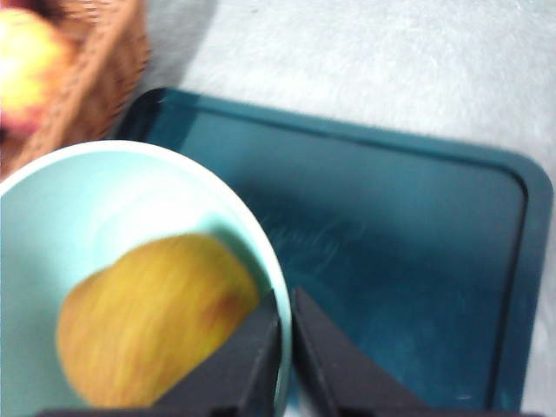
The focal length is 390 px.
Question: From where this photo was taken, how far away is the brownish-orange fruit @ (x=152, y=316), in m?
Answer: 0.114

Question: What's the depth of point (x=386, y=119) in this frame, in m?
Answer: 0.242

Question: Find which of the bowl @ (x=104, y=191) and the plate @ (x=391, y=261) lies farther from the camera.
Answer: plate

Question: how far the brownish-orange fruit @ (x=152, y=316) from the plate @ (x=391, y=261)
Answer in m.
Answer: 0.138

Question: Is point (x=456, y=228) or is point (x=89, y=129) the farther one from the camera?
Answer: point (x=89, y=129)

